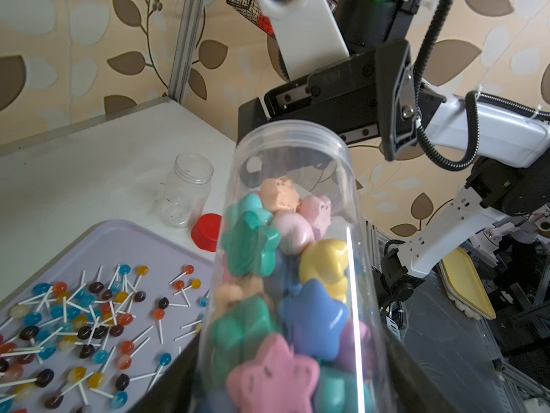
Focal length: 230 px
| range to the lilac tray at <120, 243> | 0.374 metres |
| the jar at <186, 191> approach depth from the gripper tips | 0.297 metres |
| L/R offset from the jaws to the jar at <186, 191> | 0.187 metres to the left |
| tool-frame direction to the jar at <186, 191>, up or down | down |
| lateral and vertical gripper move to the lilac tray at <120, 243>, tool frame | 0.287 metres to the left; 0.131 metres down |
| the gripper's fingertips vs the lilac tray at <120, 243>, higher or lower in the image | lower |
